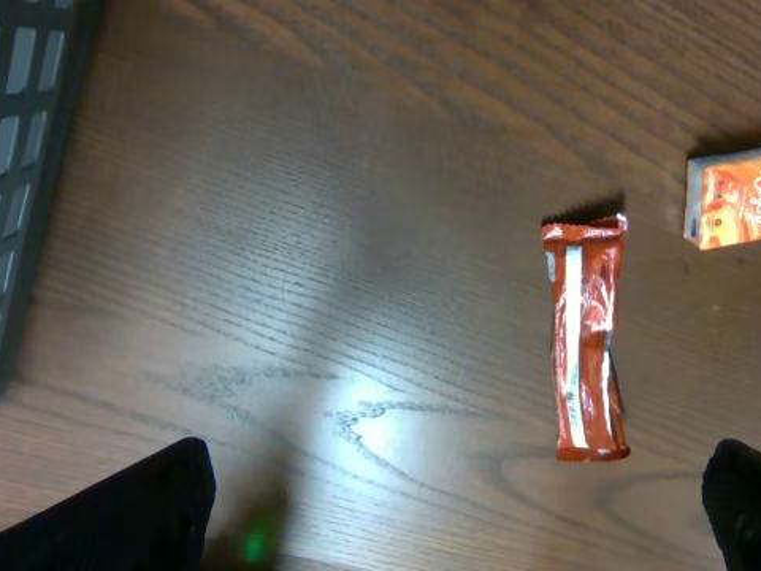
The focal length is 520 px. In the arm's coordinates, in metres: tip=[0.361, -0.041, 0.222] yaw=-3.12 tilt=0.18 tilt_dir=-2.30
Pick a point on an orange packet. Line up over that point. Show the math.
Orange packet: at (755, 187)
Spot straight below the gripper: (408, 220)
Gap right in the image ≈ 0.200 m
Gap up in the image ≈ 0.024 m
Image right, in the arm's axes = (cos(yaw), sin(yaw)) = (cos(-3.12), sin(-3.12)) = (-1.000, -0.022)
Image up, in the arm's axes = (-sin(yaw), cos(yaw)) = (0.022, -1.000)
Move = gap right × image right + gap up × image up = 0.200 × (-1.000, -0.022) + 0.024 × (0.022, -1.000) = (-0.199, -0.028) m
New position = tip + move = (0.361, -0.041) + (-0.199, -0.028) = (0.162, -0.069) m
Distance to move = √((-0.199)² + (-0.028)²) = 0.201 m
Lined up already (within 0.02 m)? 0.201 ≥ 0.02, so no
